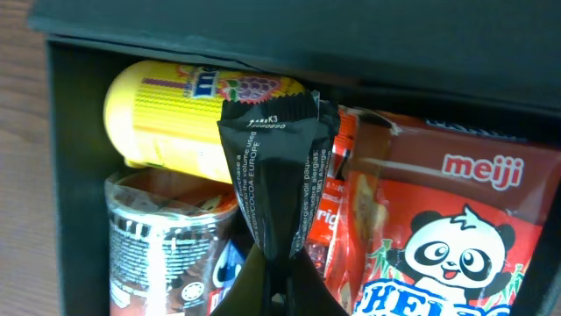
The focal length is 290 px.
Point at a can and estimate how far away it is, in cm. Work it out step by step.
Location: (172, 209)
Endpoints: (110, 242), (227, 242)
Apparent size = 227 - 110 = 117 px
Real size ≈ 5.6 cm
Depth = focal length · real size / apparent size = 290 · 5.6 / 117 = 13.9 cm
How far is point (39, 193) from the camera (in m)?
0.227
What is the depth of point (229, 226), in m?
0.141
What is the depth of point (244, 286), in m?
0.065
